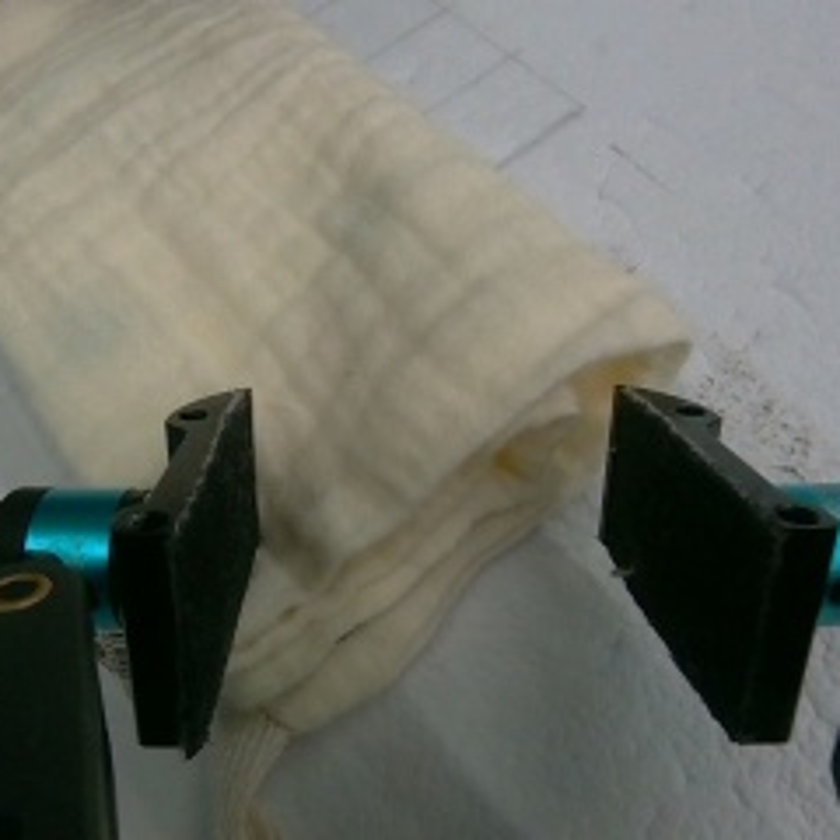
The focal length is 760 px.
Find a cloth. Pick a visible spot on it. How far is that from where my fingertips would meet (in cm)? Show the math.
Where the fingertips would meet: at (412, 463), depth ≈ 11.2 cm
Cloth: at (215, 225), depth ≈ 12.4 cm
Forward = object depth - fingertip depth = 12.4 - 11.2 = 1.2 cm
Right of the fingertips ≈ -3.1 cm
Down from the fingertips ≈ -3.8 cm
Straight-line distance = sqrt(forward^2 + right^2 + down^2) = sqrt(1.2^2 + (-3.1)^2 + (-3.8)^2) = 5.0 cm
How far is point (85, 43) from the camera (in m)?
0.146
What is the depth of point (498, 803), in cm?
9.8
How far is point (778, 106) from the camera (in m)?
0.144
